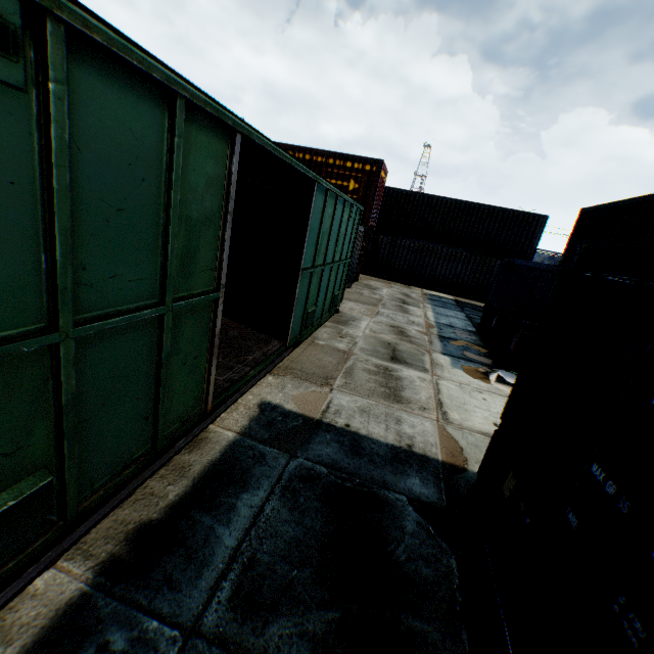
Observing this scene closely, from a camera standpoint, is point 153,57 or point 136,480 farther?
point 136,480

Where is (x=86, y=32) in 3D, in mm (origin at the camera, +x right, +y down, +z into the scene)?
(-1187, -1454, 1613)

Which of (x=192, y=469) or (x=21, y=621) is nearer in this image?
(x=21, y=621)

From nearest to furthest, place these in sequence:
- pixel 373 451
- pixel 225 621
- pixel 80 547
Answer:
pixel 225 621 < pixel 80 547 < pixel 373 451

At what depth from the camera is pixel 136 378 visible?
2.69 metres

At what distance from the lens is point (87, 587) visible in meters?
2.33

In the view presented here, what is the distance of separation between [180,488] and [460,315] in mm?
14632

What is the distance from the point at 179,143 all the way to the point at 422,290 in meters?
20.0

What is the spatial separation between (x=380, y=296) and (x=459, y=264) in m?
8.20

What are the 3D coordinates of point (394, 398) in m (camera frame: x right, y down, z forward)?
(1.26, 1.32, 6.07)

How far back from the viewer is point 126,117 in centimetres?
201

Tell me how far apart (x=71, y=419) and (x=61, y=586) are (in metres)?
1.25

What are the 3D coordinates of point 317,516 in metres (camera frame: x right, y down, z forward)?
(-0.10, 1.90, 3.28)

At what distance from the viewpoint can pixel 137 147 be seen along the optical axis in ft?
7.02

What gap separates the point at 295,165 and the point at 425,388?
4.83 metres

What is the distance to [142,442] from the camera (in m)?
2.99

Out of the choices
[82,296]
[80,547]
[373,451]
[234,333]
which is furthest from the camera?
[234,333]

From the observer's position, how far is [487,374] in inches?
328

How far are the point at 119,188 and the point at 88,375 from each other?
126cm

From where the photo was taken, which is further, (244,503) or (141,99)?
(244,503)

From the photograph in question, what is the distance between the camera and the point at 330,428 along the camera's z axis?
15.6 ft

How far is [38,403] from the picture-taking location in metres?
1.95

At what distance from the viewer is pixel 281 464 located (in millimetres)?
3867
